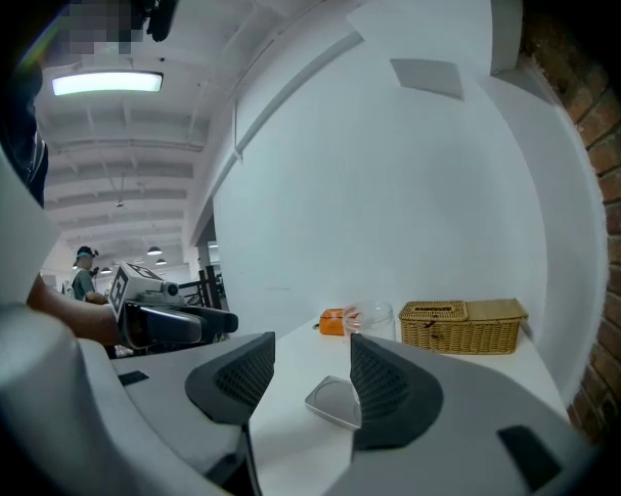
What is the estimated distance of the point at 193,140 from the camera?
1941mm

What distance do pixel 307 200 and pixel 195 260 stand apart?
534.5 centimetres

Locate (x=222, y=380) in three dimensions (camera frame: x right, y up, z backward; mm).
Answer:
(-41, -60, -51)

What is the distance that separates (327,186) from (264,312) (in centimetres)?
102.5

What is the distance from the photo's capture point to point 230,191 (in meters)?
1.429

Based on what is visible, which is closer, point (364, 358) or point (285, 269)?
point (364, 358)

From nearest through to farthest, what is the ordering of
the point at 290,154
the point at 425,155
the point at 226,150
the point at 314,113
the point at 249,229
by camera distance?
the point at 425,155
the point at 314,113
the point at 290,154
the point at 249,229
the point at 226,150

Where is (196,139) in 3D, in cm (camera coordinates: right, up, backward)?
(-190.7, 184.1, -196.9)

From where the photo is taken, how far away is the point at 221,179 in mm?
1568

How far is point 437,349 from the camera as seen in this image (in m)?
0.276

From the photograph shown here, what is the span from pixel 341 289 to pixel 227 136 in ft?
6.110

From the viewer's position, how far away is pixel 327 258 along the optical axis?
69.3cm

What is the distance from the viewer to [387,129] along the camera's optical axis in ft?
1.505

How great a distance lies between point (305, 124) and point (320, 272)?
31.20 inches

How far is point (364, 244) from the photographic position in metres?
0.572

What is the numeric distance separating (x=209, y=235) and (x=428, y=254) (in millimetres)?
4500

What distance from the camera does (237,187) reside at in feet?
4.280

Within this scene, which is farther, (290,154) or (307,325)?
(290,154)

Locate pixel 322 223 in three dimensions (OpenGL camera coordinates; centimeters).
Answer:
(5.5, 11.2, -69.6)

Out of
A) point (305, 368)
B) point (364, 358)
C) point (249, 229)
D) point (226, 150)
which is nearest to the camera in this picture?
point (364, 358)

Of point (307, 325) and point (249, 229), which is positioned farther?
point (249, 229)

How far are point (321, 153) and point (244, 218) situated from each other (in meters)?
0.856

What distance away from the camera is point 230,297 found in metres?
1.678
